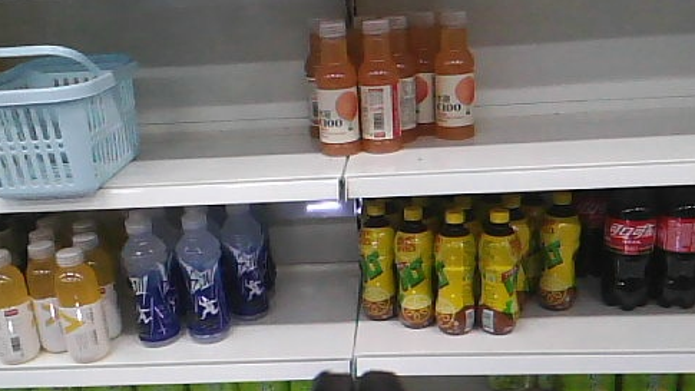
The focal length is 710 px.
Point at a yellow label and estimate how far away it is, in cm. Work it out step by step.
Pixel: (561, 234)
Edge pixels: (558, 290), (560, 218)
Size in pixels = √((560 − 558)² + (290 − 218)²) = 72 px
Actual size ≈ 12.4 cm
Distance from the camera = focal length × actual size / size in pixels = 710 × 12.4 / 72 = 122.3 cm
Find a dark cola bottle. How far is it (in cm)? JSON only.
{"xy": [631, 225], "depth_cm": 112.7}
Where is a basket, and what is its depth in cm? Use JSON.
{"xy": [50, 125], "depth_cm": 93.9}
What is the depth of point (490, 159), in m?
1.02
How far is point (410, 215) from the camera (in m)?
1.12
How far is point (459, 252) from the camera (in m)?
1.10
